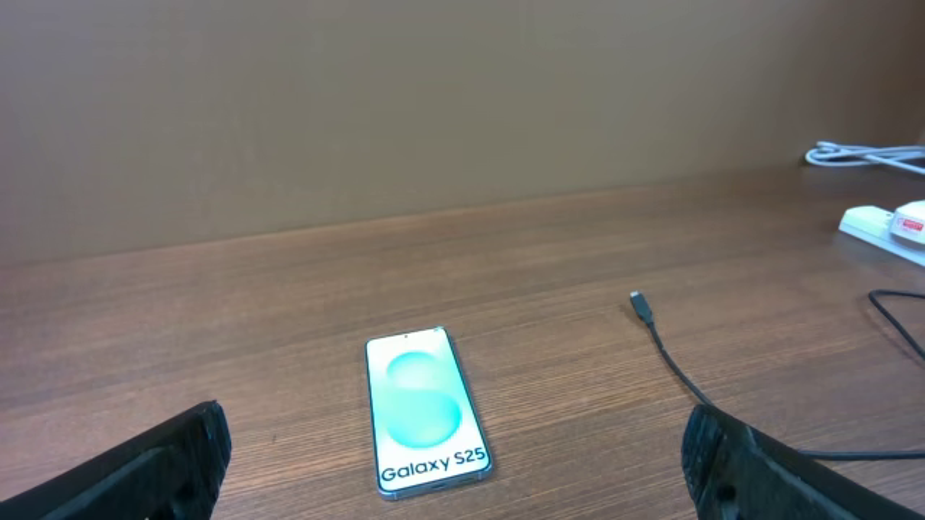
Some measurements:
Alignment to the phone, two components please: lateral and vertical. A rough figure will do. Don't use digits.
Left by two centimetres, down by sixteen centimetres.

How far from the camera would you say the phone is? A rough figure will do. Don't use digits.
Thirty centimetres.

